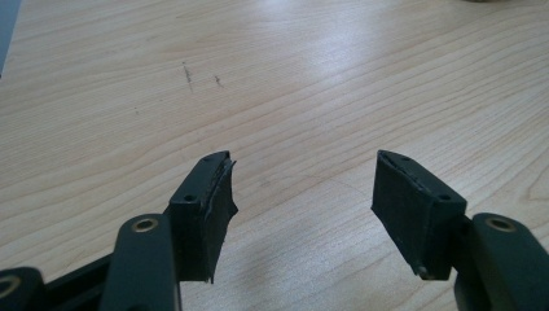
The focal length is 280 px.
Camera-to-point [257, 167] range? 6.5 inches
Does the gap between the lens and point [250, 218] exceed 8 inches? Nope
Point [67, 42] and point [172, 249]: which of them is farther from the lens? Point [67, 42]
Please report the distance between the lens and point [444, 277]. 3.0 inches
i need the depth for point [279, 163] 6.6 inches
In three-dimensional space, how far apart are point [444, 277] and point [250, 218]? 3.7 inches
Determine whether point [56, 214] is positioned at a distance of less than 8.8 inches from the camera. Yep
